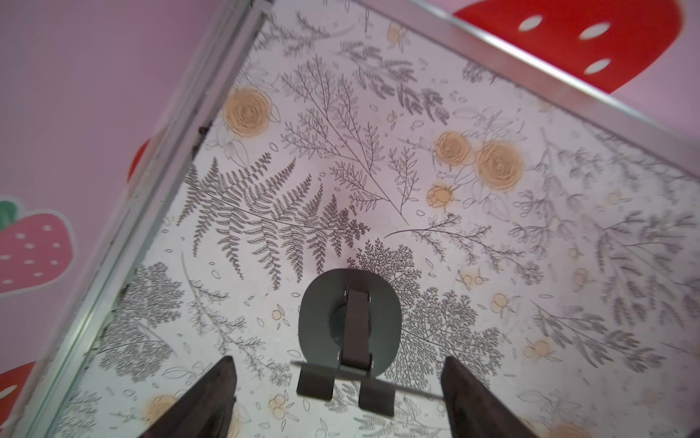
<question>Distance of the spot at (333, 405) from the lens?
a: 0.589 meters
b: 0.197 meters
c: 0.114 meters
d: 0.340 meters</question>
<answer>b</answer>
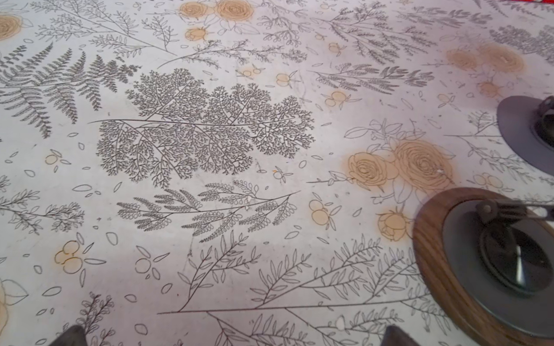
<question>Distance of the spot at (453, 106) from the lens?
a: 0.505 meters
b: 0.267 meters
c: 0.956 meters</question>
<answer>b</answer>
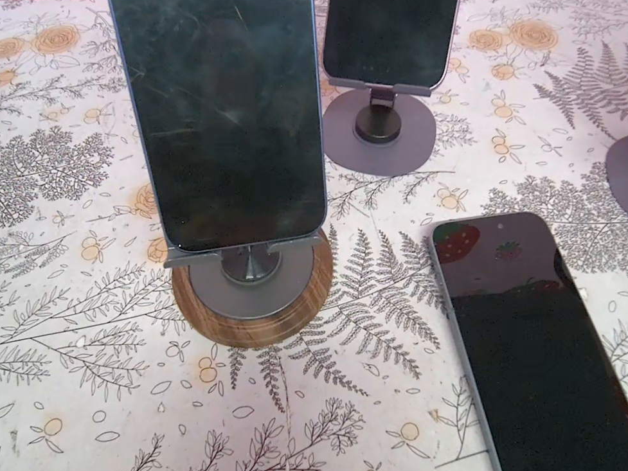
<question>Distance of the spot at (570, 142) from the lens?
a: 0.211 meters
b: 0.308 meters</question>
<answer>b</answer>
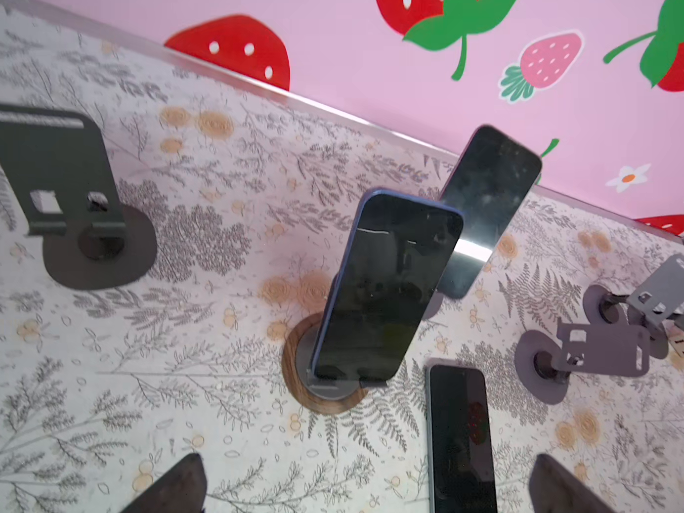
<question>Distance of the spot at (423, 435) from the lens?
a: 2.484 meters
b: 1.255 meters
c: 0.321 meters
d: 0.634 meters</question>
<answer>c</answer>
